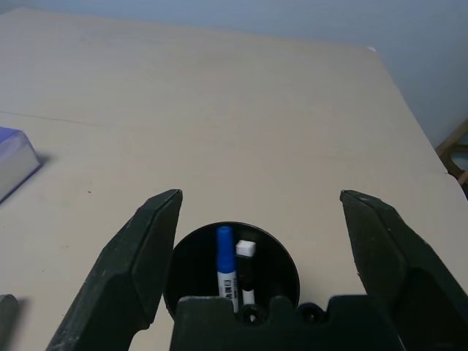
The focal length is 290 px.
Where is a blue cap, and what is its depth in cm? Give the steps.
Pixel: (224, 257)
Endpoints: (225, 226), (225, 273)
Apparent size = 273 − 226 = 47 px
True size ≈ 3.3 cm
Depth = focal length × true size ÷ apparent size = 290 × 3.3 ÷ 47 = 20.4 cm
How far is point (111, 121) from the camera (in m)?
0.505
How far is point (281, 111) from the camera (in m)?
0.571
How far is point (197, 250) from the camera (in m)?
0.209
